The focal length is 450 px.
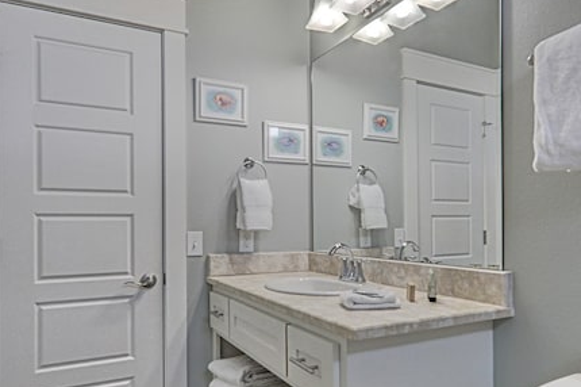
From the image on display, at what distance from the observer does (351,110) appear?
217 cm

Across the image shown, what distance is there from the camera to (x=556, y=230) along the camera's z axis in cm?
122

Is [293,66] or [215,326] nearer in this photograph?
[215,326]

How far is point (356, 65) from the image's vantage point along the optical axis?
214cm

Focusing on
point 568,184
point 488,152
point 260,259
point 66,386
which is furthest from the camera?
point 260,259

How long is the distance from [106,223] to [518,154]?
1.64m

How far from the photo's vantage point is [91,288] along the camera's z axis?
6.39 ft

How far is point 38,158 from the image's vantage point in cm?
190

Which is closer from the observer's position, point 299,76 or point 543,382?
point 543,382

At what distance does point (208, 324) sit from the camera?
2.16 meters

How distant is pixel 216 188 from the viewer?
7.32 feet

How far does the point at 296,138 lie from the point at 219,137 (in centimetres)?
42

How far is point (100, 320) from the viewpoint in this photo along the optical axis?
1960 mm

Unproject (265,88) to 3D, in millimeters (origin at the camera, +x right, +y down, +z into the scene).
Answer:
(-124, -538, 2370)

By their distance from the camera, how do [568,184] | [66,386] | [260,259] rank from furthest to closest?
[260,259], [66,386], [568,184]

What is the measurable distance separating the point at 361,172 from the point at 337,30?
744mm

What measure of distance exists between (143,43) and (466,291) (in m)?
1.72

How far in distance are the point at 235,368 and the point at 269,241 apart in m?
0.67

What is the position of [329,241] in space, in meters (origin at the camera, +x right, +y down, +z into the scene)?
(0.20, 0.25, 2.27)

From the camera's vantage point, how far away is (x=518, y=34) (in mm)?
1364

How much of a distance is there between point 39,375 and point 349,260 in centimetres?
134

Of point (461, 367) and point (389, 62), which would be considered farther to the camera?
point (389, 62)

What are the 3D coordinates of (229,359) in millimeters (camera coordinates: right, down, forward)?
(-276, 753, 2033)
